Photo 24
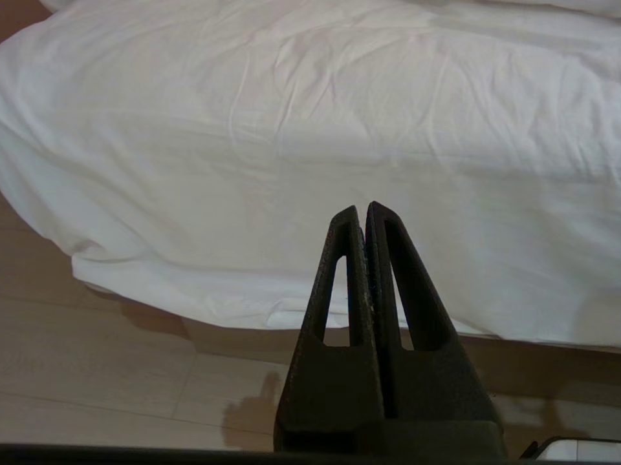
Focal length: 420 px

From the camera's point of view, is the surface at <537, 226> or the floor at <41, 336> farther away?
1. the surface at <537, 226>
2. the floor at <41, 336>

2.

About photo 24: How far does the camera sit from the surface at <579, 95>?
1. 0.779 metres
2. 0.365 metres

2.

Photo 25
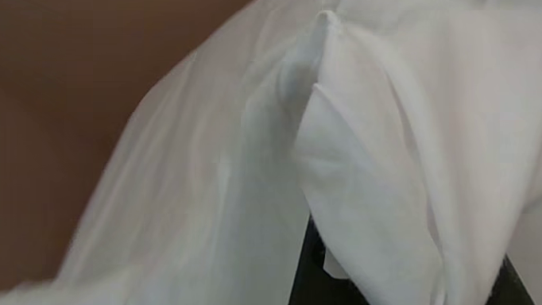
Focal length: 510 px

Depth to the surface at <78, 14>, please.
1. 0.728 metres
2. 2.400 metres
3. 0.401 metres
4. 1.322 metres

2.

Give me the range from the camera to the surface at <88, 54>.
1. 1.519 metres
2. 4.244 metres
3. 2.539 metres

3.

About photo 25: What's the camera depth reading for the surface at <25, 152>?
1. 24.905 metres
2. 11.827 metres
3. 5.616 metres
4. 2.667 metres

4.

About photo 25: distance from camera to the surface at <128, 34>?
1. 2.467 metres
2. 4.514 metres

1.

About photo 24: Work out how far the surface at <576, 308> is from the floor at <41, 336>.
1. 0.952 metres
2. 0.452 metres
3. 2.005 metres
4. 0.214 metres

1.

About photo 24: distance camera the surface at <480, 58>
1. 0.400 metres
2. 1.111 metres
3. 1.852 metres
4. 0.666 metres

1.

